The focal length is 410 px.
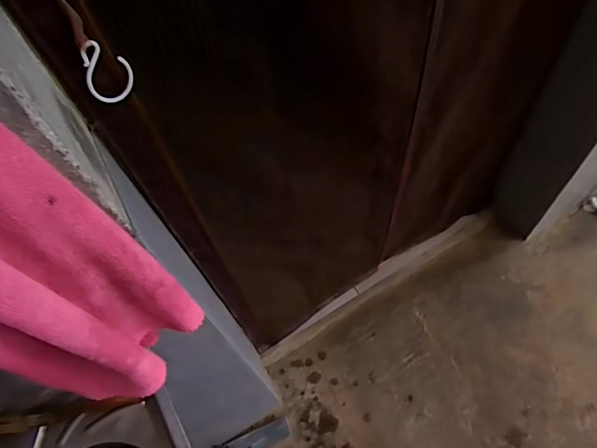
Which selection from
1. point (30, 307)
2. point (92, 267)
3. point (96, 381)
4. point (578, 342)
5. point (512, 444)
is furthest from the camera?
point (578, 342)

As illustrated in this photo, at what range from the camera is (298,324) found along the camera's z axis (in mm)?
1310

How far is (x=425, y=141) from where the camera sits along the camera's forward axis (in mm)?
837

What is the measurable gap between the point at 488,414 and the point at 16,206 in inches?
52.66

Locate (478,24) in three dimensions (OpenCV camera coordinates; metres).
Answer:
(0.301, -0.334, 0.694)

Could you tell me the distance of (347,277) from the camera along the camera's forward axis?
1332 mm

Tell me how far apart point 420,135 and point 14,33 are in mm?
667

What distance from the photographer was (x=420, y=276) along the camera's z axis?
55.88 inches

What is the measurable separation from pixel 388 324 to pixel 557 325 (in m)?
0.52

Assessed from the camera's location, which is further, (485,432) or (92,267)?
(485,432)

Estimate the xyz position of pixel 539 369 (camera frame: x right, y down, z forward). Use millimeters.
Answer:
(720, 434, 1237)

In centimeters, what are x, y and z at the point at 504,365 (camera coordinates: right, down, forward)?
(62.7, 43.1, 125.9)

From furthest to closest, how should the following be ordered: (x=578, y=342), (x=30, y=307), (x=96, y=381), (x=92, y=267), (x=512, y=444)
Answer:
(x=578, y=342) > (x=512, y=444) > (x=96, y=381) > (x=92, y=267) > (x=30, y=307)

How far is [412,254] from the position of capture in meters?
1.45

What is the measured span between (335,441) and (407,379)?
0.28 m

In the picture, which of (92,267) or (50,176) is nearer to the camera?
(50,176)

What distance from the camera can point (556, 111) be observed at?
3.442ft

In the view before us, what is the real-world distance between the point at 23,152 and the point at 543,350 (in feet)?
4.77

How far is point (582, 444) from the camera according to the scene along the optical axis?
3.666ft

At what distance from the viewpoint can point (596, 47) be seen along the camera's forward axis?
2.968ft

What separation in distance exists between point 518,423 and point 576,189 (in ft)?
2.67

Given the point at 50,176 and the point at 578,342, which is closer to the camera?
the point at 50,176

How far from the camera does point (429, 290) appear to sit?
4.605 ft
